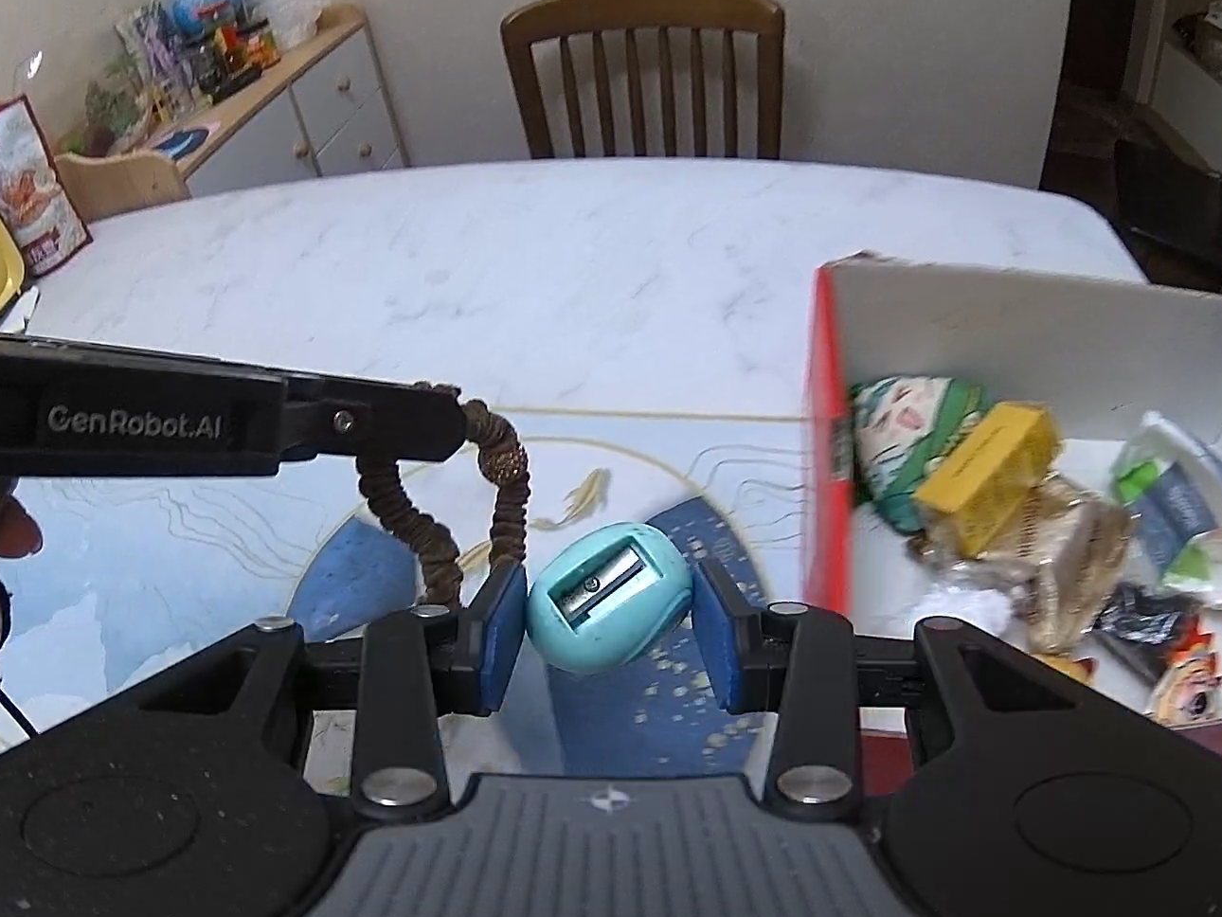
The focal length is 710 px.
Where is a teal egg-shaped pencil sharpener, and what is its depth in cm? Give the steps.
Pixel: (612, 600)
Edges: (533, 645), (680, 552)
Apparent span = √((680 − 533)² + (645 − 552)²) = 174 px
True span ≈ 3.3 cm
Distance = focal length × true span / apparent span = 710 × 3.3 / 174 = 13.5 cm
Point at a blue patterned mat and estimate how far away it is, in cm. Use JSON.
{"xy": [170, 554], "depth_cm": 37.0}
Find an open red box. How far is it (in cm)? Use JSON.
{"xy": [824, 459], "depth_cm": 25.0}
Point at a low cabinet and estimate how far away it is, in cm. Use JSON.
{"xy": [310, 98], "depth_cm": 99.0}
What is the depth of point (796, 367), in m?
0.413
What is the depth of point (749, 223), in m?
0.521
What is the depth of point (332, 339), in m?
0.488
